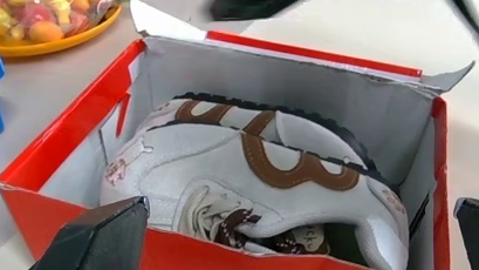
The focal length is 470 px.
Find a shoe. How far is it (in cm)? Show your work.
Pixel: (227, 187)
Edge pixels: (116, 158), (408, 231)
Span in the image = √((408 − 116)² + (231 − 158)²) = 301 px
Actual span ≈ 14.8 cm
Depth = focal length × actual span ÷ span in the image = 470 × 14.8 ÷ 301 = 23.1 cm
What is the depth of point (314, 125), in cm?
26.2
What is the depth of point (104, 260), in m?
0.077
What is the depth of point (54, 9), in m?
0.429
